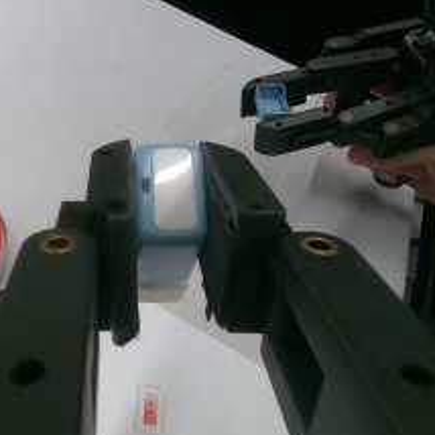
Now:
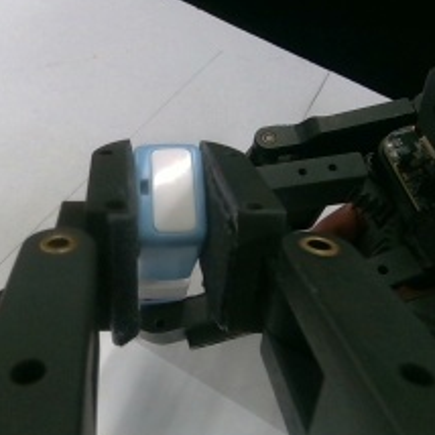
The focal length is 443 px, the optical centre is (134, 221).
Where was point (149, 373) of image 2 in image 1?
[178, 333]
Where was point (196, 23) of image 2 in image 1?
[207, 37]
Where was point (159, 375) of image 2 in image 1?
[188, 337]
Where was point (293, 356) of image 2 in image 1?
on the gripper
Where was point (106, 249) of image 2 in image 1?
on the gripper
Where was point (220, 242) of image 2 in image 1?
on the gripper
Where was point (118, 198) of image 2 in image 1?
on the gripper
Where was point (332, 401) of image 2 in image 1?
on the gripper
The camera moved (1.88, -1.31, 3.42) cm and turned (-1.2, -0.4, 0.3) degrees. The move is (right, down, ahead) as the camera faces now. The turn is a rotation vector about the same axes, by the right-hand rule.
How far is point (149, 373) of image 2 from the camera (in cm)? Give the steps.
Same point in image 1: (178, 333)
Lens distortion: small
With the camera's turn undone = (178, 333) rotated by (1.2, 0.4, -0.3) degrees = (181, 323)
Shift in y = 323 - 373 = -50 px
Pixels from centre = 323 - 221 = 102 px
Depth = (focal length * move down - pixels from centre * move ahead) / shift = (443 * (-1.31) - 102 * 3.42) / (-50) = (-580.33 - 348.84) / (-50) = -929.17 / (-50) = 18.6 cm
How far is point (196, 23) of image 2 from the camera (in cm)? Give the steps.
Same point in image 1: (207, 37)
Lens distortion: small
With the camera's turn undone = (207, 37) rotated by (1.2, 0.4, -0.3) degrees = (210, 25)
Shift in x = 210 - 196 = 14 px
Pixels from centre = 210 - 134 = 76 px
Depth = (focal length * move right - pixels from centre * move ahead) / shift = (443 * 1.88 - 76 * 3.42) / 14 = (832.84 - 259.92) / 14 = 572.92 / 14 = 40.9 cm
